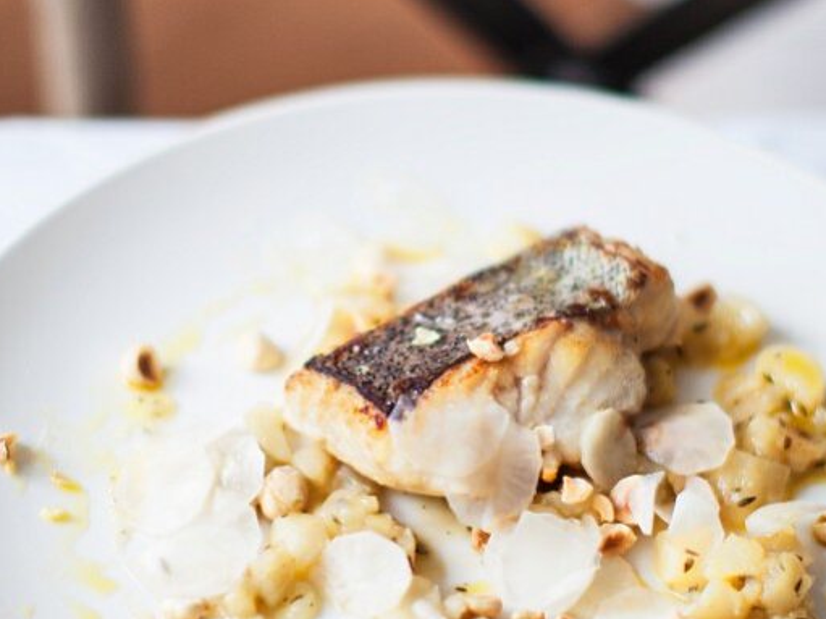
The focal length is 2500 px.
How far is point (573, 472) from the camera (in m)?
0.61
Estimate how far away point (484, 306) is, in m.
0.64
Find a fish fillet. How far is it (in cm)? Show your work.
Pixel: (495, 401)
Edges: (327, 448), (673, 288)
Size in pixels = √((673 - 327)² + (448 - 288)²) = 381 px
Actual size ≈ 9.3 cm
Depth = focal length × actual size / size in pixels = 2500 × 9.3 / 381 = 61.0 cm
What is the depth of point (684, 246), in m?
0.68
